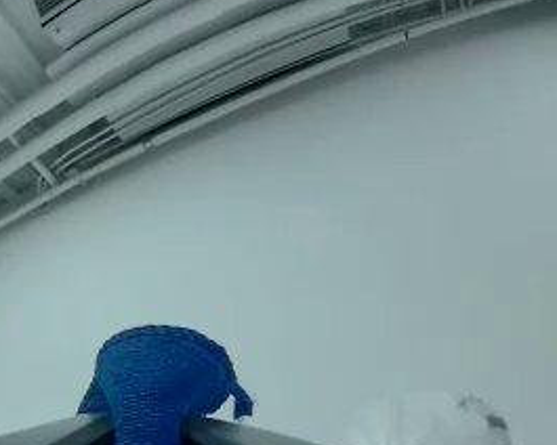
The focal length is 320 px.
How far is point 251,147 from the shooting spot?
1.337 metres

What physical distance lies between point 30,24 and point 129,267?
133.3 centimetres

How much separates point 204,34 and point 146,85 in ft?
1.121

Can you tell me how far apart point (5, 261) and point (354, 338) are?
1.669 m

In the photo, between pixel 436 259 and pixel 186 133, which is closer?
pixel 436 259

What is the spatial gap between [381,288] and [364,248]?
0.131m

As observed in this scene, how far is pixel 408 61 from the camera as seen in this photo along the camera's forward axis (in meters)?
1.520

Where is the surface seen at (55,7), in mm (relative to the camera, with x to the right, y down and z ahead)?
(-800, -925, 956)

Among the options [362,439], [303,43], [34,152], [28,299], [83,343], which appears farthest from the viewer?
[303,43]

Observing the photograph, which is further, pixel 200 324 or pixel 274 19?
pixel 274 19

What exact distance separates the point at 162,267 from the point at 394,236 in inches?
28.92

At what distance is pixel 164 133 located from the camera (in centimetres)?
139.8

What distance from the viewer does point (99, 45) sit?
3.693 feet

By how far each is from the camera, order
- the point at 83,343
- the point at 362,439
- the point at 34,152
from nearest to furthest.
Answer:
the point at 362,439 < the point at 83,343 < the point at 34,152

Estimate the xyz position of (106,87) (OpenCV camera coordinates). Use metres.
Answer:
(-0.728, -0.646, 1.251)

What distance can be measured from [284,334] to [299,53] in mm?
1303

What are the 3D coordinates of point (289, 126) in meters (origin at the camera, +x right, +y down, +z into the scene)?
(0.055, -0.399, 1.374)

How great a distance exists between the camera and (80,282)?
1050 millimetres

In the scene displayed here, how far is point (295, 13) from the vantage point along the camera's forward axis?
1.290 m

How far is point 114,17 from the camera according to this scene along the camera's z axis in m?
1.142

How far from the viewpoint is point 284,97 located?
1.525 m

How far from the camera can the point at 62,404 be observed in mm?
740

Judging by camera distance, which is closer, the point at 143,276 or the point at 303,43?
the point at 143,276
